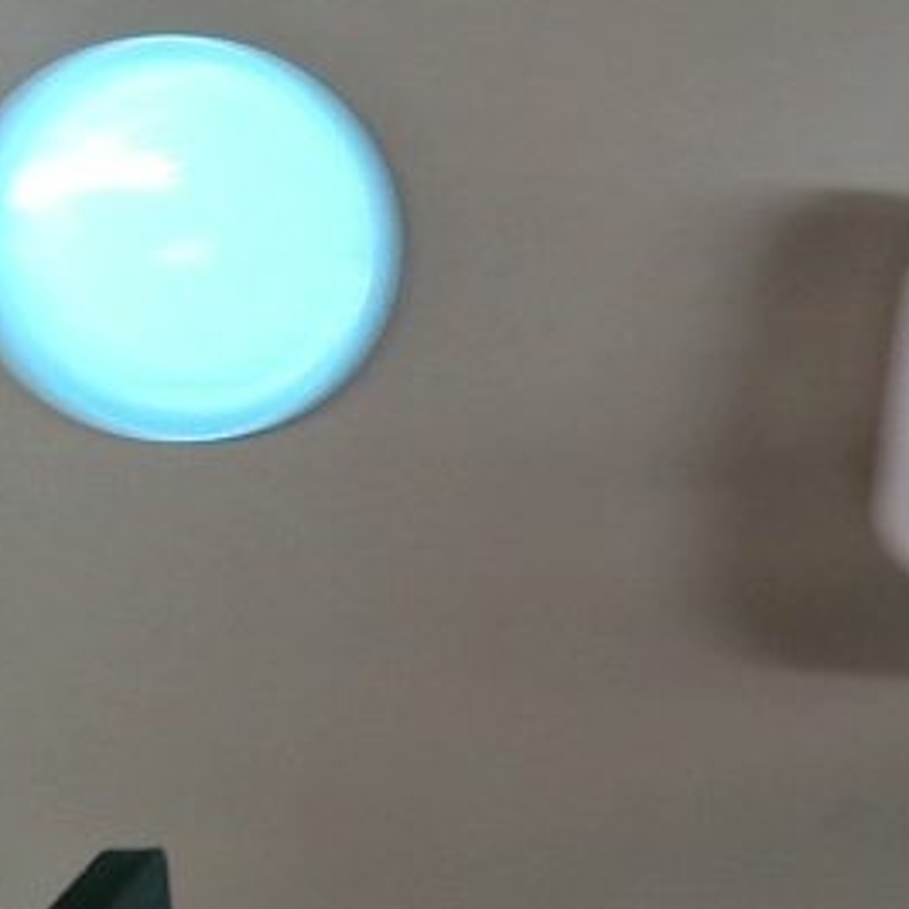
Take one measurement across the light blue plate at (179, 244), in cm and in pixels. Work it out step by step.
Actual size ≈ 18.4 cm
Edge pixels: (175, 39), (175, 439)
Apparent size = 439 - 39 = 400 px
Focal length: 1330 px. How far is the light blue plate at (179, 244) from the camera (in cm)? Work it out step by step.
Depth = focal length · actual size / apparent size = 1330 · 18.4 / 400 = 61.2 cm
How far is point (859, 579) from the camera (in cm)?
71.9
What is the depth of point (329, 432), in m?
0.65
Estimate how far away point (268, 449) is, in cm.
64.5
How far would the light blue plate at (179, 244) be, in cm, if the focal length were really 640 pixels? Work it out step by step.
Depth = focal length · actual size / apparent size = 640 · 18.4 / 400 = 29.4 cm
